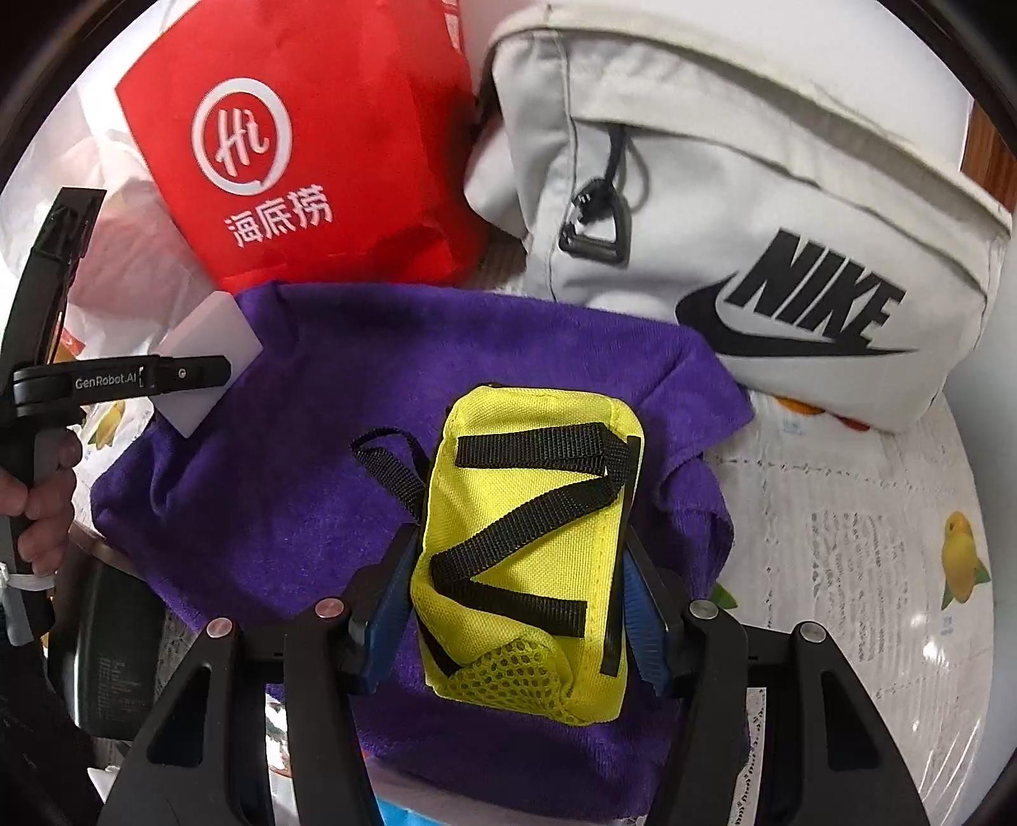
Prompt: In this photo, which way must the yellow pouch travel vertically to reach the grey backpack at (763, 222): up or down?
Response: up

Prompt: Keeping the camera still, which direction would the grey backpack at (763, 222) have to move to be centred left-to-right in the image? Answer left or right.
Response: left

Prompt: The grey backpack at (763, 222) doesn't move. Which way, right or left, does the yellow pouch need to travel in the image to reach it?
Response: right

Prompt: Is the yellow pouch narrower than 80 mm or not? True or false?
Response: true

